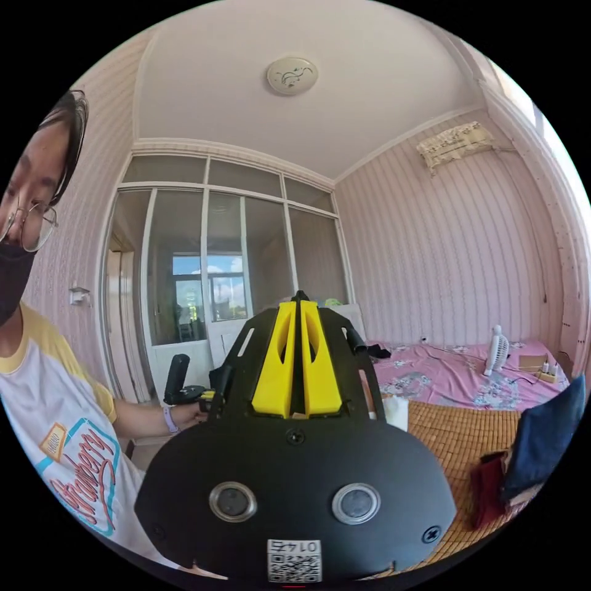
Tell me the distance from the camera to the surface at 413,280.
[A] 4.1m [B] 1.4m [C] 2.0m [D] 2.9m
[C]
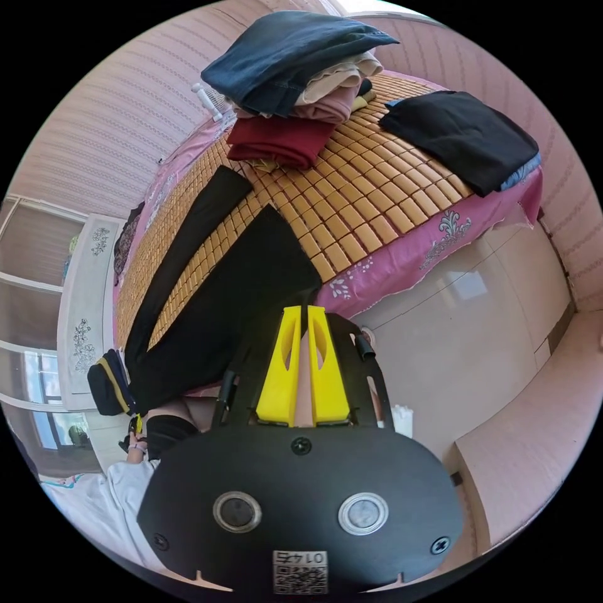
Tell me the distance from the camera to the surface at 184,197.
[A] 0.6m [B] 0.2m [C] 0.3m
[A]
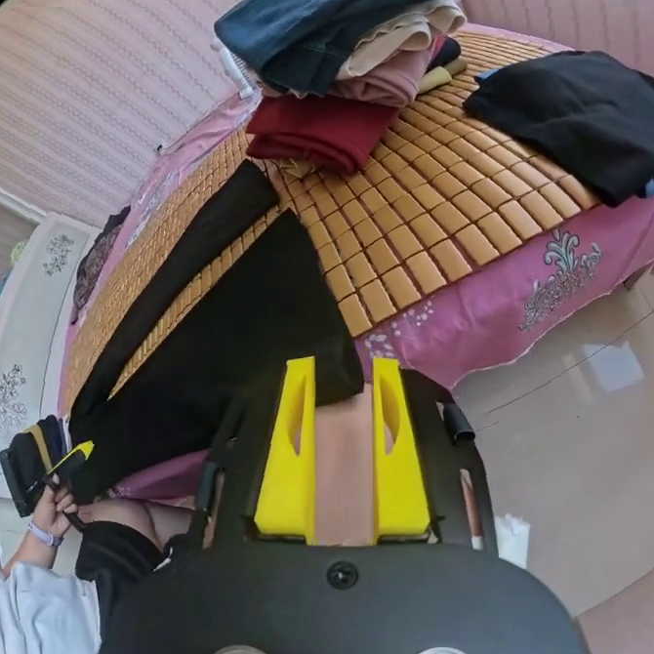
Tell me the distance from the camera to the surface at 136,228.
[A] 2.0m [B] 0.6m [C] 3.5m [D] 1.1m
[D]
